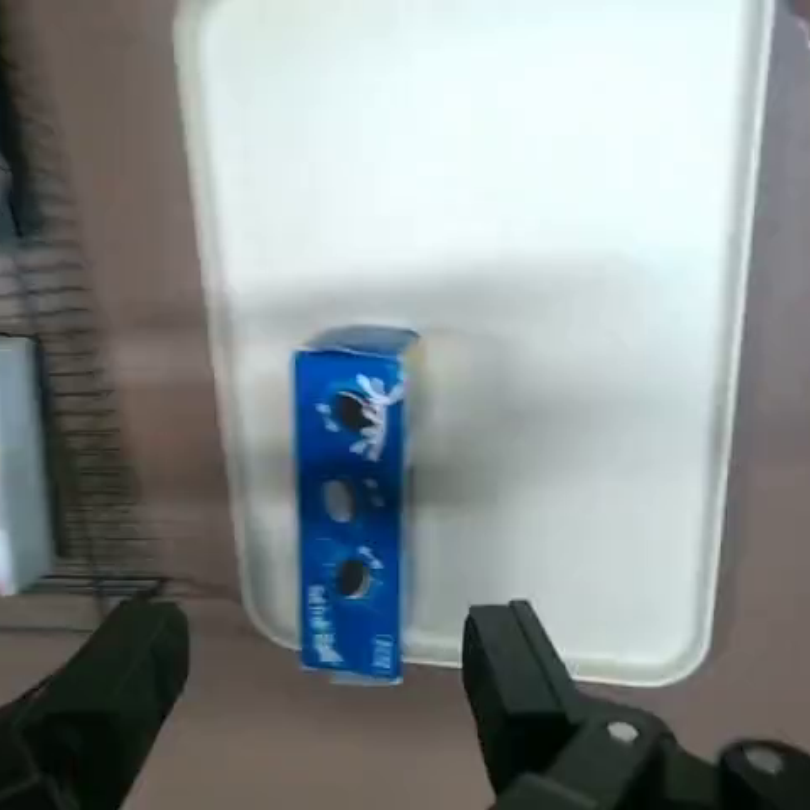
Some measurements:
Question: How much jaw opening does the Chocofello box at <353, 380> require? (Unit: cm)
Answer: 5.5 centimetres.

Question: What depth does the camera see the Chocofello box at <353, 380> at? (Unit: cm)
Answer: 30.3 centimetres.

